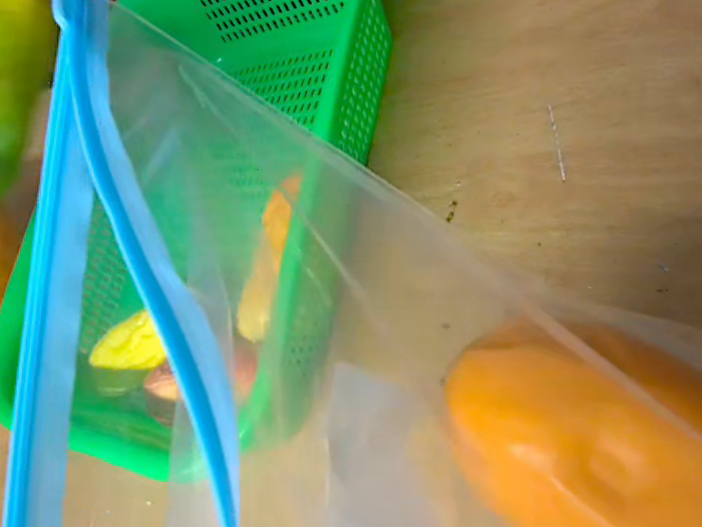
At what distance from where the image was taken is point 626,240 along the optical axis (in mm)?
380

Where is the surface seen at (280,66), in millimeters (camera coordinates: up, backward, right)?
(149, -547, -61)

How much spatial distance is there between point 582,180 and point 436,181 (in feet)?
0.27

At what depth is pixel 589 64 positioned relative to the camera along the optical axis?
427 mm

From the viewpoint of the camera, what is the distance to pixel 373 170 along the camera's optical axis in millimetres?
473

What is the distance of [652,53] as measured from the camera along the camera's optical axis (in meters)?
0.41

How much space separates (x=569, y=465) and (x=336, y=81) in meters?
0.24

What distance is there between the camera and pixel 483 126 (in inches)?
17.56

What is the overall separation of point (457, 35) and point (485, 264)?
0.16m

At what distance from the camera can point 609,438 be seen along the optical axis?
0.852 ft

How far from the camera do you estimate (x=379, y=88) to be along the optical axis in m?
0.48

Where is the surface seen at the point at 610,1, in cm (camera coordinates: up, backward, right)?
(14.5, -43.6, 14.7)

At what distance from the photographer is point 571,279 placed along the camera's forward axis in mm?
386

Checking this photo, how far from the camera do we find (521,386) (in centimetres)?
27.4

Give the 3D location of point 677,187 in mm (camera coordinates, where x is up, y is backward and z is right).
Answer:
(36, -379, 158)
